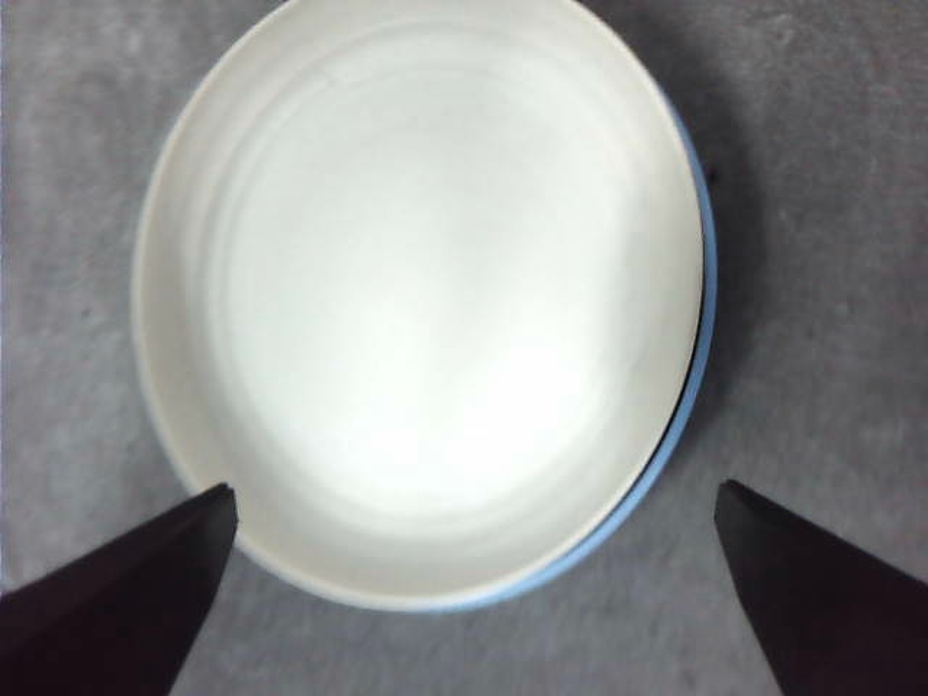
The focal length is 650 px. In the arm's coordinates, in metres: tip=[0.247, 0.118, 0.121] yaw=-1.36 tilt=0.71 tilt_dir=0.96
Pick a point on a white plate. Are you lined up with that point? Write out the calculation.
White plate: at (416, 290)
Spot straight below the gripper: (609, 477)
Offset right in the image ~ -0.073 m
Offset up in the image ~ 0.063 m
Image right, in the arm's axes = (cos(yaw), sin(yaw)) = (cos(-1.36), sin(-1.36)) = (0.209, -0.978)
Image up, in the arm's axes = (-sin(yaw), cos(yaw)) = (0.978, 0.209)
Move = offset right * image right + offset up * image up = -0.073 * (0.209, -0.978) + 0.063 * (0.978, 0.209) = (0.046, 0.085) m
New position = tip + move = (0.247, 0.118) + (0.046, 0.085) = (0.293, 0.203) m
Distance to move = sqrt(0.046**2 + 0.085**2) = 0.097 m
Lined up (within 0.02 m)? 0.097 >= 0.02, so no
